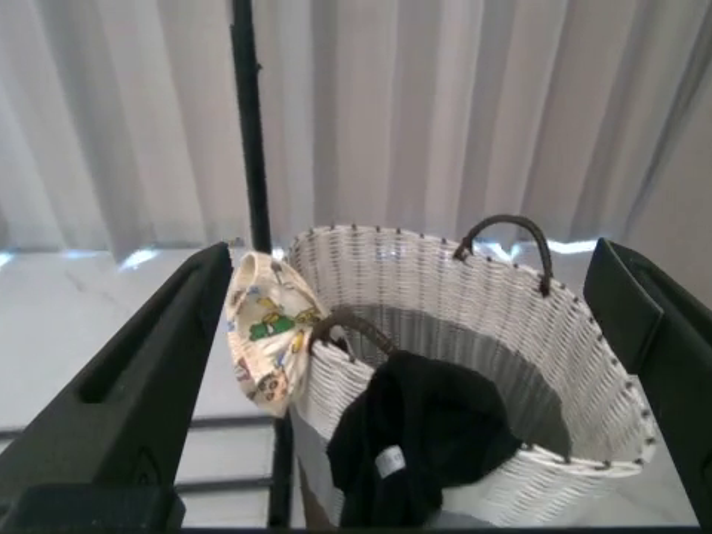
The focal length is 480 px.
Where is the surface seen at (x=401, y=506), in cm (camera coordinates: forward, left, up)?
(41.5, -4.0, -20.9)

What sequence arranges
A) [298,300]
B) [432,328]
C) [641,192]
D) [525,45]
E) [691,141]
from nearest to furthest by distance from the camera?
[298,300]
[432,328]
[691,141]
[525,45]
[641,192]

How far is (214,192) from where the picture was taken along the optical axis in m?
1.48

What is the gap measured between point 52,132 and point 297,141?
0.67m

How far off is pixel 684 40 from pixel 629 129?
0.891 feet

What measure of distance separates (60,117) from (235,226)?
1.803 feet

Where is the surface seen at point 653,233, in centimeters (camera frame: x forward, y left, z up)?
(121.5, -77.8, 8.7)

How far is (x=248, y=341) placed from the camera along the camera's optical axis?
492mm

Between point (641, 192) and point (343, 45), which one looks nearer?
point (343, 45)

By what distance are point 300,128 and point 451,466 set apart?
111.1 cm

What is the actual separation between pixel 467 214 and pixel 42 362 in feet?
4.00

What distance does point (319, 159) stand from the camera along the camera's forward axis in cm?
141.7

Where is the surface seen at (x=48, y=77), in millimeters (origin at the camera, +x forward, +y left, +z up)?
(1259, 796, 490)

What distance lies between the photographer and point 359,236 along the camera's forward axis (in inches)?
30.34

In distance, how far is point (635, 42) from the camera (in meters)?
1.32

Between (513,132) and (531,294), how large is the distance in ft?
2.94

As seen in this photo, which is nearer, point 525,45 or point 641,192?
point 525,45

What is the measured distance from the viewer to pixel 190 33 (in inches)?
48.14

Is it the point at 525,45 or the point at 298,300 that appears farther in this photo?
the point at 525,45

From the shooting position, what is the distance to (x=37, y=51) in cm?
122.1

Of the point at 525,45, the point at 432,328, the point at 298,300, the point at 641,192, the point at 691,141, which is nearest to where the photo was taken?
the point at 298,300

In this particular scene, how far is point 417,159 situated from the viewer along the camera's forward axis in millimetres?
1458

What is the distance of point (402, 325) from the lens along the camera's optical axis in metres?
0.82
